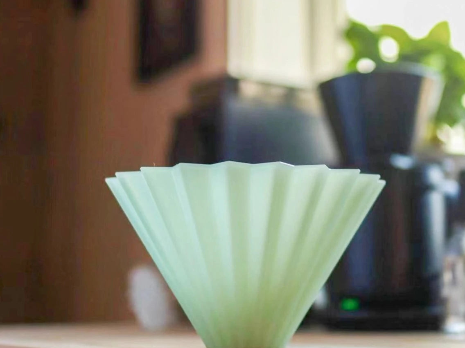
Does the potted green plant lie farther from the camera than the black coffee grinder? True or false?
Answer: true
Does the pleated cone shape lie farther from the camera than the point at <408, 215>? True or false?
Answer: false
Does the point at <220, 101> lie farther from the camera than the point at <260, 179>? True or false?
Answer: true
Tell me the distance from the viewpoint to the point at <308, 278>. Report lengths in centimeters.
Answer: 61.3
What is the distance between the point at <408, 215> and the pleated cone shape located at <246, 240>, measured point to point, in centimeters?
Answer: 26.9
